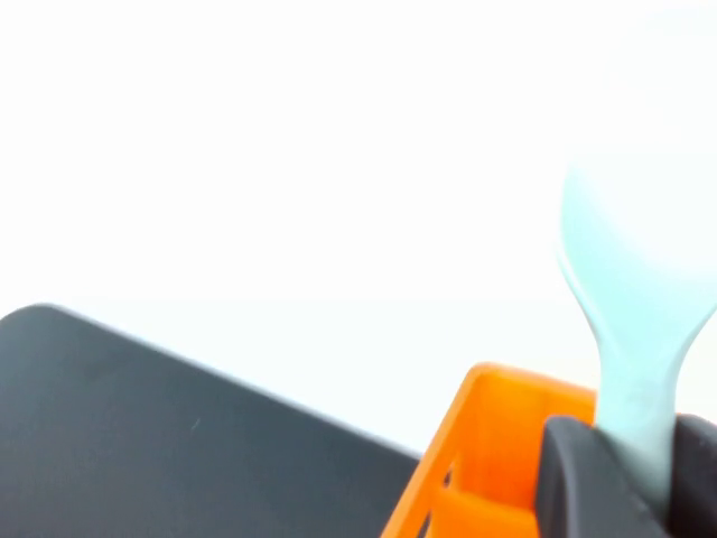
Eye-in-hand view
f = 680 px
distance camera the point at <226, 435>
approximately 18.7 inches

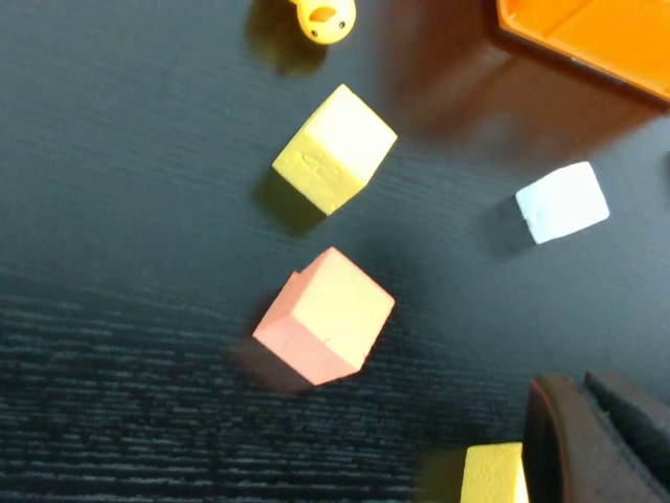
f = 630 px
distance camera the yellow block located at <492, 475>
approximately 11.4 inches

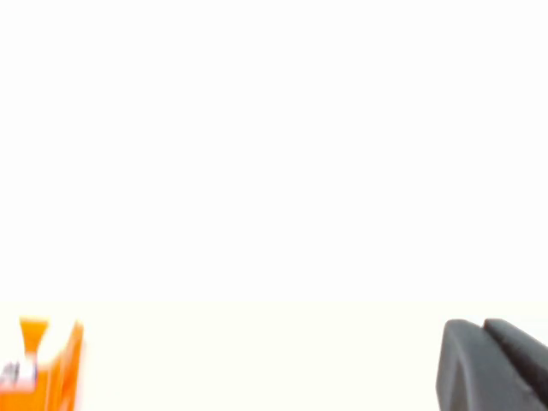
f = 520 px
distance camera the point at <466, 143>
approximately 25.1 inches

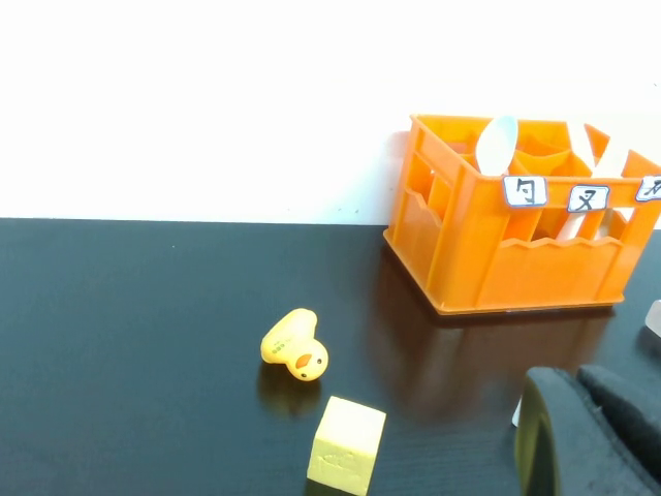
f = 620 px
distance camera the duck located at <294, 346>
approximately 17.4 inches

